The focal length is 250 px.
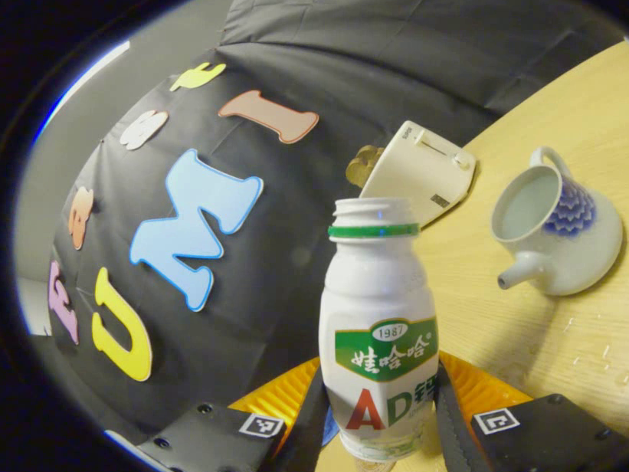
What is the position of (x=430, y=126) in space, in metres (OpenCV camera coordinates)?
(0.309, -0.366, 0.581)

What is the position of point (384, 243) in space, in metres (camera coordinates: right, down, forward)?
(0.026, 0.003, 0.089)

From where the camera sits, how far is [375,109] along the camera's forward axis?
2.039 ft

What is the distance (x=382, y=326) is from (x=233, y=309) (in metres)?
0.547

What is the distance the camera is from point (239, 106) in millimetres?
663

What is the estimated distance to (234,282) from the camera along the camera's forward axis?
1.837ft

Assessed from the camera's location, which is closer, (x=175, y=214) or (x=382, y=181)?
(x=382, y=181)

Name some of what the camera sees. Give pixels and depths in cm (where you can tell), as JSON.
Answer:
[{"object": "white water bottle", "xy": [378, 313]}, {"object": "white teapot", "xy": [558, 233], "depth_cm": 7.2}, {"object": "small tan disc", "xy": [374, 469]}]

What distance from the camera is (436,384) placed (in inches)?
3.42

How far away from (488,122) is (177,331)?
1.071 metres

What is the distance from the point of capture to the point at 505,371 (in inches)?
4.21

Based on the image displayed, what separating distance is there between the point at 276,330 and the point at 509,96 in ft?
2.973

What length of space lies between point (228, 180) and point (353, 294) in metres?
0.592

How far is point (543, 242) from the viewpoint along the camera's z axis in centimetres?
7.9

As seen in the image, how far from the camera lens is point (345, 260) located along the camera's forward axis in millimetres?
97

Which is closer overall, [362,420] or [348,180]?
[362,420]

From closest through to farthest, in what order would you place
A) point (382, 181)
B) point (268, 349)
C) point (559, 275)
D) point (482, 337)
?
point (559, 275), point (482, 337), point (382, 181), point (268, 349)

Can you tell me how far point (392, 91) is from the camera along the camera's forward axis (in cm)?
56.9
